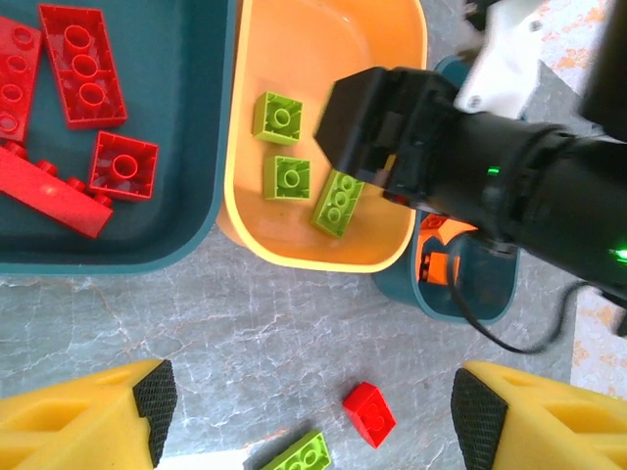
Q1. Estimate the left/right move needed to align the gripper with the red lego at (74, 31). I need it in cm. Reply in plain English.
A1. The TCP must translate sideways to align with the red lego at (74, 31), by 14 centimeters left.

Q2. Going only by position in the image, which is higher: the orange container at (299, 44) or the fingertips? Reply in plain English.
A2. The orange container at (299, 44) is higher in the image.

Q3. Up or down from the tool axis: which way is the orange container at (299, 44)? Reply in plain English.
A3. In the end effector's frame, the vertical direction toward the orange container at (299, 44) is up.

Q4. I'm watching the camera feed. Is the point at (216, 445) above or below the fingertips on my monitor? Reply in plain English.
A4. In the image, the point at (216, 445) is below the fingertips.

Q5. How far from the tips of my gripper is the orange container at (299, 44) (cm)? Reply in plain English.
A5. The distance separating the orange container at (299, 44) from the fingertips is 30 centimeters.

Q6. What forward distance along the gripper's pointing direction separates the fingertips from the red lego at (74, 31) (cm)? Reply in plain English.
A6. Measured along the approach axis, the fingertips are short of the red lego at (74, 31) by 17 centimeters.

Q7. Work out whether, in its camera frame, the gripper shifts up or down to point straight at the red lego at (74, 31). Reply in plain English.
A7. To line up on the red lego at (74, 31), the camera view shows the gripper should go up.

